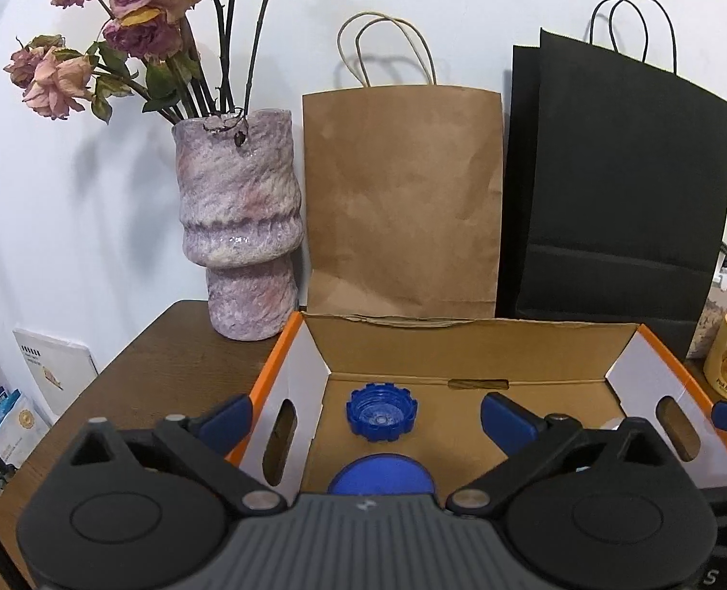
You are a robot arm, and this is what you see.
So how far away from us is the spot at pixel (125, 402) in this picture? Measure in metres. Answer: Roughly 0.285 m from the viewpoint.
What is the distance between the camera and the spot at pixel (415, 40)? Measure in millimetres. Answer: The camera is 321 mm from the spot at pixel (415, 40).
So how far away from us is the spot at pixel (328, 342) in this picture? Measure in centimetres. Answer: Roughly 31.1 cm.
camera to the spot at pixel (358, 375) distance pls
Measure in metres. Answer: Estimated at 0.323 m.
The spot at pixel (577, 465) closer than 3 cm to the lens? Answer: no
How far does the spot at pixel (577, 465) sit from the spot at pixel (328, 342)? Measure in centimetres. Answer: Somewhere around 24.9 cm.
